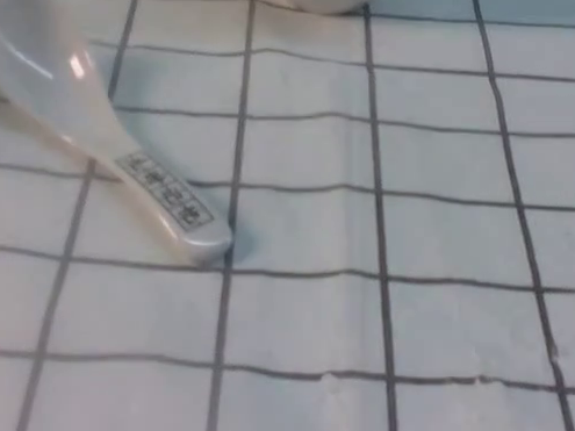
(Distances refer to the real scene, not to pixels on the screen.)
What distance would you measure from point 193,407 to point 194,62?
0.17 m

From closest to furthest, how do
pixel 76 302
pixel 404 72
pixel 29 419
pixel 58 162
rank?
1. pixel 29 419
2. pixel 76 302
3. pixel 58 162
4. pixel 404 72

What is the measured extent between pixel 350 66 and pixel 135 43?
84 millimetres

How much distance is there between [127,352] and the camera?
0.967 feet

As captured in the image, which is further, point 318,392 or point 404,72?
point 404,72

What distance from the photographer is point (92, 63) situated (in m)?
0.38

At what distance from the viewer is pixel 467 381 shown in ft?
0.96

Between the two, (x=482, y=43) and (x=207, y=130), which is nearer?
(x=207, y=130)

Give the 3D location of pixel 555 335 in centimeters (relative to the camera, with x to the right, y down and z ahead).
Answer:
(7.9, 3.5, 30.6)

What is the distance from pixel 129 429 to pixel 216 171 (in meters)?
0.11

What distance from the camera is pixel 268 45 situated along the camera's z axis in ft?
1.37

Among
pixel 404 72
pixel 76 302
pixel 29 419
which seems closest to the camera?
pixel 29 419

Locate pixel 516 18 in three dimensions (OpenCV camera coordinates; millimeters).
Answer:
(97, -84, 445)

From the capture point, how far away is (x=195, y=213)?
32.8cm

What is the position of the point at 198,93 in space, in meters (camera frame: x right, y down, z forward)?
(-0.033, -0.045, 0.391)

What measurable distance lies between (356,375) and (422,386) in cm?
1.9

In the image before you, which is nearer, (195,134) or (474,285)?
(474,285)

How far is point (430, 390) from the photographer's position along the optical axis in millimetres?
288

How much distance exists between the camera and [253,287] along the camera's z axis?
0.32m

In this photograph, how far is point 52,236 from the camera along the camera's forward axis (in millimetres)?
329

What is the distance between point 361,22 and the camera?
0.43 meters

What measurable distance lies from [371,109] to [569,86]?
3.25 inches

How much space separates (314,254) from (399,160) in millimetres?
58
